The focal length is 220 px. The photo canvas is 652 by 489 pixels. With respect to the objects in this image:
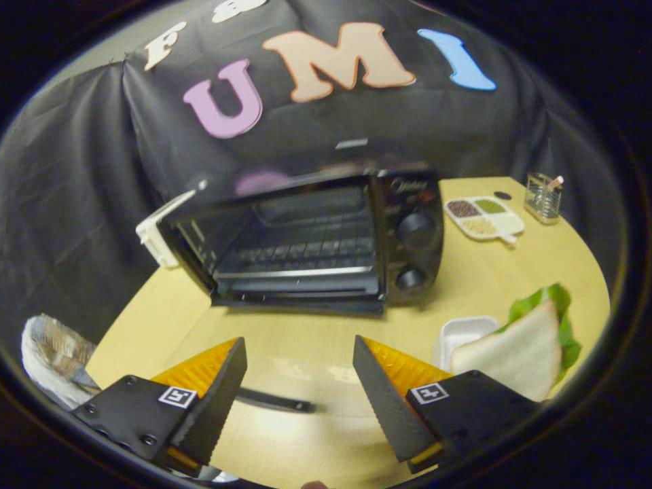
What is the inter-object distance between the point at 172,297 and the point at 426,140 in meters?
0.812

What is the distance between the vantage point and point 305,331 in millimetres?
288

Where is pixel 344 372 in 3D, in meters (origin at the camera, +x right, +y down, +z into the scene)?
(0.027, 0.177, 0.228)

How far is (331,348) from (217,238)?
0.257 metres

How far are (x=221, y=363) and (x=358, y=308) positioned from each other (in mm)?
203

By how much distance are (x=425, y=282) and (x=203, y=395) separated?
9.45 inches

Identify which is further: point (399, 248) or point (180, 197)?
point (180, 197)

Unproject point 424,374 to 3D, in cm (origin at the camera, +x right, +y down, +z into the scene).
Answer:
(5.3, 7.4, 8.7)

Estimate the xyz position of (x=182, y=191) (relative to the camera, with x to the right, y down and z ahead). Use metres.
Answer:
(-0.599, -0.269, 0.777)

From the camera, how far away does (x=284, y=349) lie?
0.271 meters

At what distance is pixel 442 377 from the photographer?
0.266ft

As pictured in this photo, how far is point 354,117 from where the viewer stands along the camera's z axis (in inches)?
20.56

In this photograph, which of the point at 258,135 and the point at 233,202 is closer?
the point at 233,202

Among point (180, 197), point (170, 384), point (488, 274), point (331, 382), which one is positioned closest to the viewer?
point (170, 384)

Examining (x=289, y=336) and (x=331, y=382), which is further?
(x=289, y=336)

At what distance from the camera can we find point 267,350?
0.899 feet

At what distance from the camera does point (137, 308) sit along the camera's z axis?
426 millimetres

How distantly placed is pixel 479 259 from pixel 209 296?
450mm

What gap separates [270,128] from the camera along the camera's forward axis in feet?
1.899

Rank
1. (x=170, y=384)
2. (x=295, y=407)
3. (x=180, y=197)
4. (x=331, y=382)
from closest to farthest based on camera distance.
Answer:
(x=170, y=384) < (x=295, y=407) < (x=331, y=382) < (x=180, y=197)

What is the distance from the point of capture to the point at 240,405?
0.206 m

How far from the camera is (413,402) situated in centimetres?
6.2

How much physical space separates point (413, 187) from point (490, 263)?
23.4cm
